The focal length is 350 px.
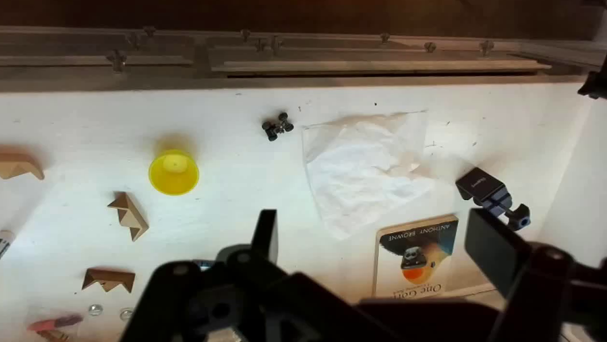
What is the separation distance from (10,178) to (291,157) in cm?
33.7

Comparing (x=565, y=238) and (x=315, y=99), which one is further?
(x=565, y=238)

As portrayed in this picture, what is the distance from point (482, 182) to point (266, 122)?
1.232ft

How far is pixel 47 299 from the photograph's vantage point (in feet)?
1.680

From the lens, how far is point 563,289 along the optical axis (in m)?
0.090

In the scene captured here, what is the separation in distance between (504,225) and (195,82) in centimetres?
39.4

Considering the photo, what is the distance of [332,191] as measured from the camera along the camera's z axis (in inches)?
21.82

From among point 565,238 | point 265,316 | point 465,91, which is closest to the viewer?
point 265,316

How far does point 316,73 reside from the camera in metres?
0.515

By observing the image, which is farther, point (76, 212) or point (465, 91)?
point (465, 91)

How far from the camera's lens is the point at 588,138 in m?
0.635

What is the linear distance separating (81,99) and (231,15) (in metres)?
0.765

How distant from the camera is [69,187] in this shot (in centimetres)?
45.1

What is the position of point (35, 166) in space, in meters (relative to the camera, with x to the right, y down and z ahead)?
(-0.309, -0.005, 0.414)

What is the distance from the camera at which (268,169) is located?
1.678 ft

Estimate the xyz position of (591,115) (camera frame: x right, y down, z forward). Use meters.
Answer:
(0.509, -0.098, 0.623)

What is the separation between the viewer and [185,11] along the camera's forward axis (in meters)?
1.033

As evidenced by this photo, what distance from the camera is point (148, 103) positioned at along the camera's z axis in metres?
0.429

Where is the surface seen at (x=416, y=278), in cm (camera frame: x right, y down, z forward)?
(22.6, 21.4, 70.5)

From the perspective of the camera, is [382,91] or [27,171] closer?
[27,171]

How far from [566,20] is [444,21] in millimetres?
527

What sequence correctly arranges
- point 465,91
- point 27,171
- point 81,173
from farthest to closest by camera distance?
point 465,91 > point 81,173 > point 27,171

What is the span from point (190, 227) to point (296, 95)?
24.7 centimetres
